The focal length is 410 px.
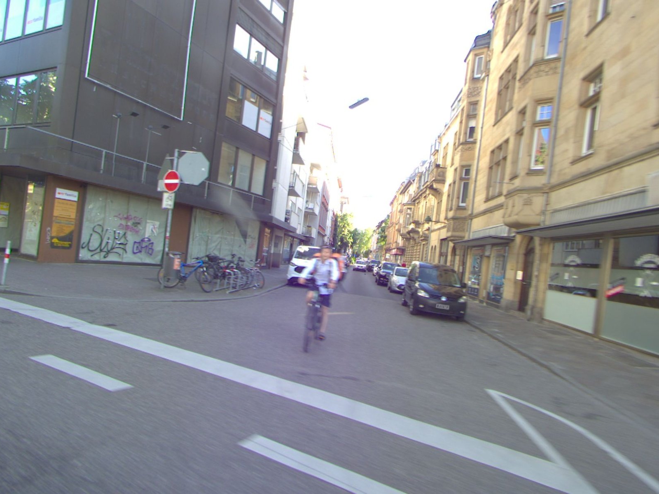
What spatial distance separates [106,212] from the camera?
14867 millimetres

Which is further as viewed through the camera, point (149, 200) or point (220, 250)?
point (220, 250)

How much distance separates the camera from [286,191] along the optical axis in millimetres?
30503

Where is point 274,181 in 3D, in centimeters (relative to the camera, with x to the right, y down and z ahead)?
(-379, -432, 2788)

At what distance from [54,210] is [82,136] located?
254 cm

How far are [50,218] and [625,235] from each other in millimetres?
16598

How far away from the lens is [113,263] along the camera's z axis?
15.2 m

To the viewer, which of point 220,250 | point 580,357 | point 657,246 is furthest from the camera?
point 220,250

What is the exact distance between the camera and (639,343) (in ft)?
29.5

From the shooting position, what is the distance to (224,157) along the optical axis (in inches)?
941

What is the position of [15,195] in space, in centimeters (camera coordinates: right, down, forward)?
(-1178, -184, 1518)

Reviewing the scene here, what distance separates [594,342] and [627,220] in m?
3.73

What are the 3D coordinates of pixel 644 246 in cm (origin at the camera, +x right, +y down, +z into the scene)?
(806, 0, 1048)

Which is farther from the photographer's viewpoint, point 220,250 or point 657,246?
point 220,250

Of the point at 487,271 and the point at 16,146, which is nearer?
the point at 16,146

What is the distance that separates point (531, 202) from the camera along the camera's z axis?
1472cm

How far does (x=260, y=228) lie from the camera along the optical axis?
2278 centimetres

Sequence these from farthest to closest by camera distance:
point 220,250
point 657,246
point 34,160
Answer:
point 220,250
point 34,160
point 657,246

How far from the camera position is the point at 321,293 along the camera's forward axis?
7.19 metres

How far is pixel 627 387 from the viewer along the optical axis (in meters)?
6.67

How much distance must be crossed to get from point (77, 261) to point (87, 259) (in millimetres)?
385

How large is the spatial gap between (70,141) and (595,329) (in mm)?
16617

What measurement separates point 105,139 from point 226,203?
646 centimetres
